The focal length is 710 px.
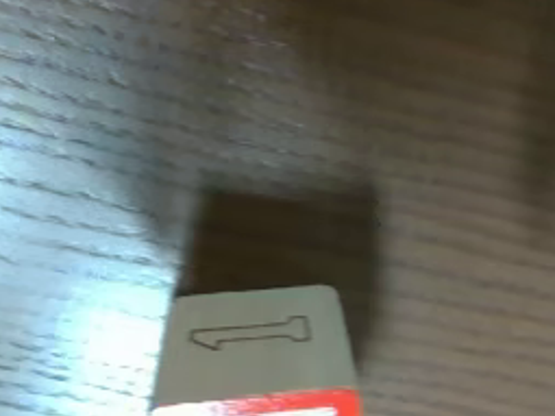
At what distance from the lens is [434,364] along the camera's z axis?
133 mm

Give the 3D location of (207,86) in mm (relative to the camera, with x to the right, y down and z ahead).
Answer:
(-11, -19, 110)

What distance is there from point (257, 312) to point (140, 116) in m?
0.037

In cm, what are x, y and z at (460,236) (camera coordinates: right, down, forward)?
(3.2, 0.5, 12.2)

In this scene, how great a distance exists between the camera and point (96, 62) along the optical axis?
10.8 cm

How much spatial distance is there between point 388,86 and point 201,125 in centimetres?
3.0

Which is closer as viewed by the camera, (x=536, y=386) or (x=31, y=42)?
(x=31, y=42)

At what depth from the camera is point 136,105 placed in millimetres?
111

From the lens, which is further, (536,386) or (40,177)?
(536,386)

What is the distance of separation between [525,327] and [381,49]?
0.060 m

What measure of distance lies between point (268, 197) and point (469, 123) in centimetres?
3.5

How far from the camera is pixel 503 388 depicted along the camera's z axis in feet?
0.445

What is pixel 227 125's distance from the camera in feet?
0.370

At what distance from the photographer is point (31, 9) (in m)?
0.105

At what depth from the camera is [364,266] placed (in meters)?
0.124

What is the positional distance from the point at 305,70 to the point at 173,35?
2.1 cm

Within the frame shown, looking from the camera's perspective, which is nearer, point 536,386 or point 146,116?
point 146,116

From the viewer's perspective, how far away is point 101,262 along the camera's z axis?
121 mm

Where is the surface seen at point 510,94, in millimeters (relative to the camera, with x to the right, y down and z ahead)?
(37, -18, 113)

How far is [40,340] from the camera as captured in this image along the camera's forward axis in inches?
4.98

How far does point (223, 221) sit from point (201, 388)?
3.0 cm
